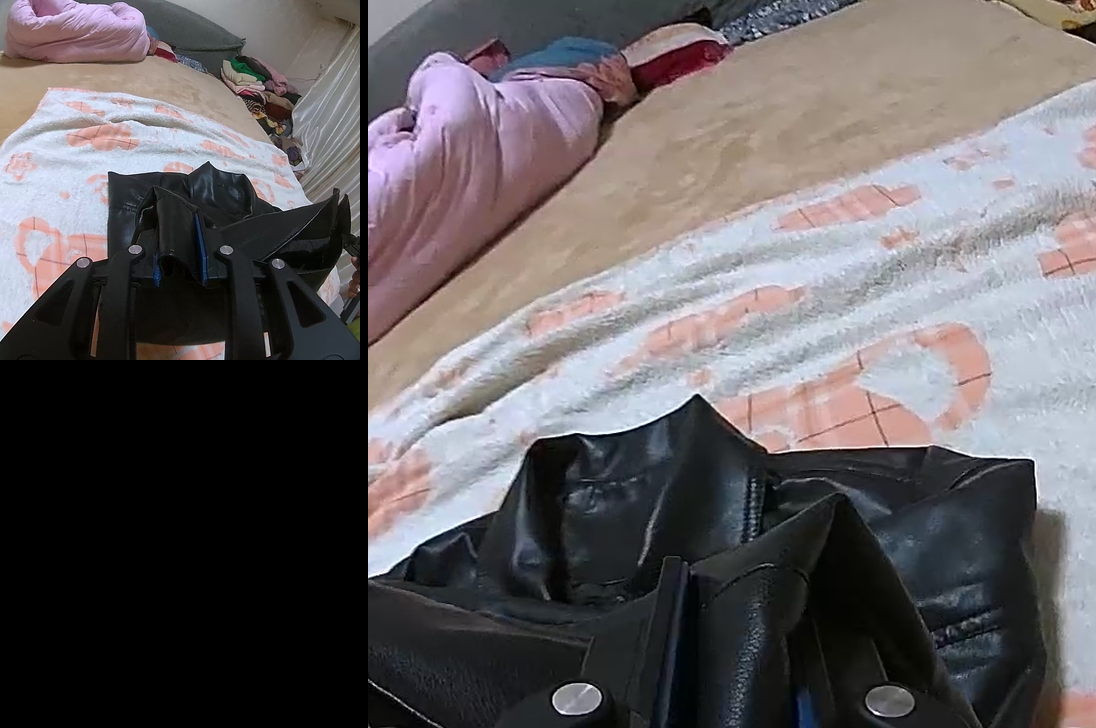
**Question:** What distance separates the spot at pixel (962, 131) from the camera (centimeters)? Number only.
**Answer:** 60.2

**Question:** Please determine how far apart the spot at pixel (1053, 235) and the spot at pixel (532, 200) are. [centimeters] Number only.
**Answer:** 92.0

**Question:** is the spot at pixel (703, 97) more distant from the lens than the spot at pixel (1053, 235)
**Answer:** yes

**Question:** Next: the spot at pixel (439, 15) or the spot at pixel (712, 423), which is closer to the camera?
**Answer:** spot at pixel (712, 423)

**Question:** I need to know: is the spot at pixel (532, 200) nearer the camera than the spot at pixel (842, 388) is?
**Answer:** no

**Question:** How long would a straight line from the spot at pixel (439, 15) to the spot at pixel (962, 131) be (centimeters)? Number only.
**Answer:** 190.6

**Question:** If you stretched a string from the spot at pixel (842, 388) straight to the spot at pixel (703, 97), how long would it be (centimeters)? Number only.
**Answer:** 100.1

